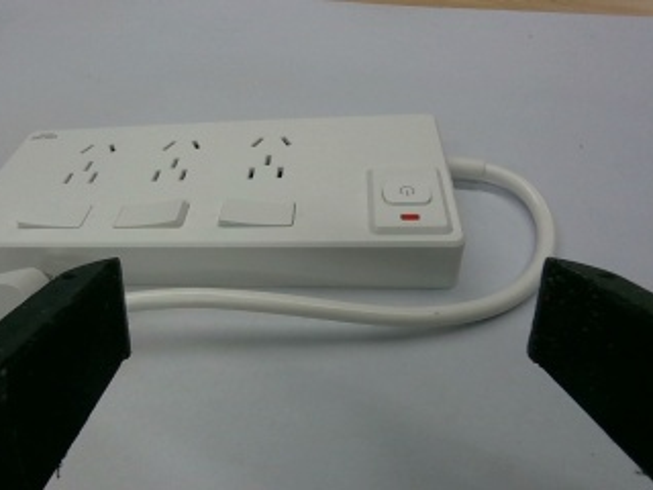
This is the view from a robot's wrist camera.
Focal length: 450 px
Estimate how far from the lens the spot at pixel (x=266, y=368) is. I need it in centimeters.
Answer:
Close to 15.6 centimeters.
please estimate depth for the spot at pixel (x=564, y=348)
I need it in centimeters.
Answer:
Somewhere near 8.9 centimeters.
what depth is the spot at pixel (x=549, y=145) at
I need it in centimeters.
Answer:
I'd say 23.5 centimeters.
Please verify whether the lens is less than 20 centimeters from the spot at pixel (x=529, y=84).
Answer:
Nope
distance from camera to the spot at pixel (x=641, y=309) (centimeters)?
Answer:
Roughly 7.4 centimeters.
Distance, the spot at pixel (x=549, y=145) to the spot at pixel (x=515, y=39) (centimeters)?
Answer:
roughly 12.7 centimeters
